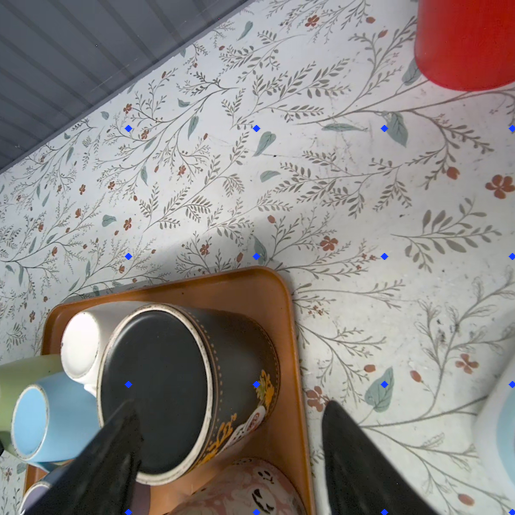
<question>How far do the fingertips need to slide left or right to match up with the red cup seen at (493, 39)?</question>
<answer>18.2 centimetres to the right</answer>
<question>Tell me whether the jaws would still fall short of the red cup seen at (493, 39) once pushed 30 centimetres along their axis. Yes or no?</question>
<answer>no</answer>
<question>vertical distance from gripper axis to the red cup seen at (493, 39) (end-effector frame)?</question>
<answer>11.9 centimetres up</answer>
